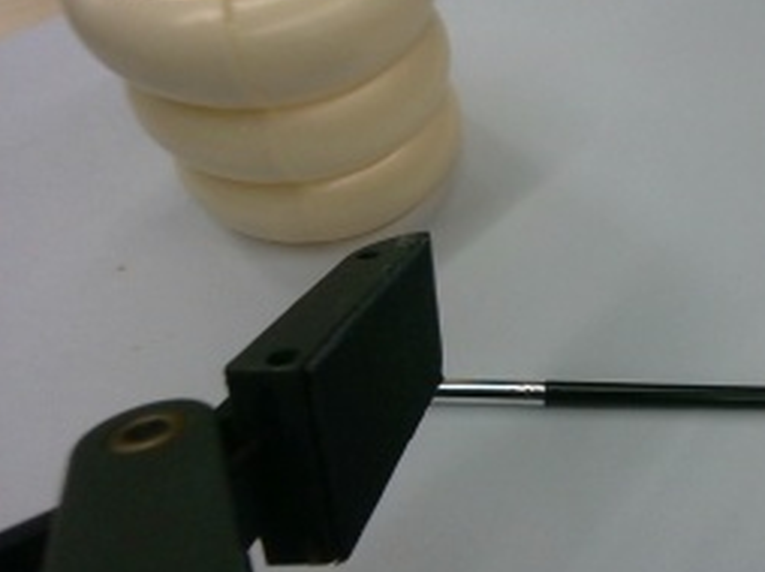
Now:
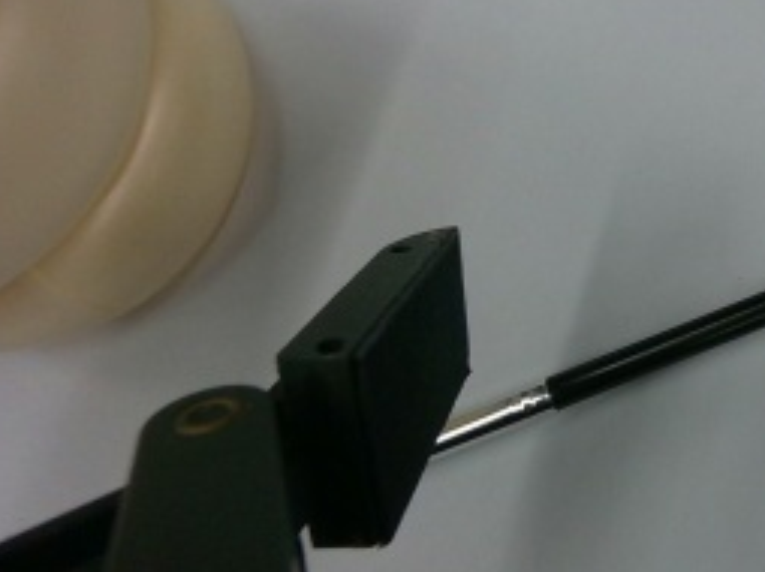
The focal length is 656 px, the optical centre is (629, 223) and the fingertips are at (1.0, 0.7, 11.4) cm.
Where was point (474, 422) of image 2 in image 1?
[479, 385]
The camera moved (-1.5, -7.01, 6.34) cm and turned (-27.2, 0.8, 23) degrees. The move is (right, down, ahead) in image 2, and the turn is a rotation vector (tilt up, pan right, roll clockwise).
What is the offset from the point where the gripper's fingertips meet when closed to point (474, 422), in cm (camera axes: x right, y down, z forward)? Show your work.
In image 1: (479, 385)
Lens distortion: small
Without the rotation = (479, 385) rotated by (27.2, -0.8, -23) degrees = (485, 124)
Parallax in y = 124 - 422 = -298 px
Pixels from centre = 124 - 223 = -99 px
Depth = (focal length * move down - pixels from centre * move ahead) / parallax = (656 * (-7.01) - (-99) * 6.34) / (-298) = (-4598.56 - (-627.66)) / (-298) = -3970.9 / (-298) = 13.3 cm
Right of the camera = (x - centre x) * depth / focal length = (474 - 629) * 13.3 / 656 = -3.1 cm
Down from the camera = (y - centre y) * depth / focal length = (422 - 223) * 13.3 / 656 = 4.0 cm
Offset = (right, down, depth) - fingertips = (-3.1, 4.0, 13.3) - (1.0, 0.7, 11.4) = (-4.1, 3.3, 1.9) cm
If I closed now, would that point be between the fingertips? no
